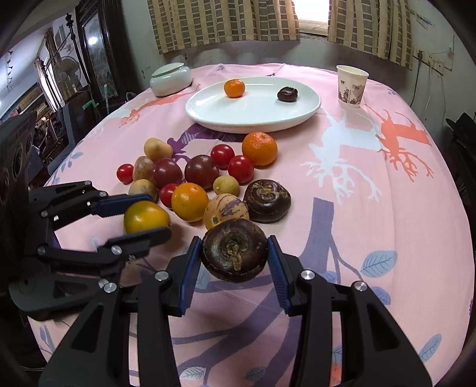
Suppose a leash fixed at the camera lets a toy go as far as the orange tomato at [189, 196] at most. Could the toy get to the dark purple-brown fruit at [233, 253]? Format: JSON -> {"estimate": "yes"}
Would `dist(the dark purple-brown fruit at [233, 253]) > dist(the striped melon-like fruit at [225, 207])` evaluate to true, with dist measured from the camera? Format: JSON -> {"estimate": "no"}
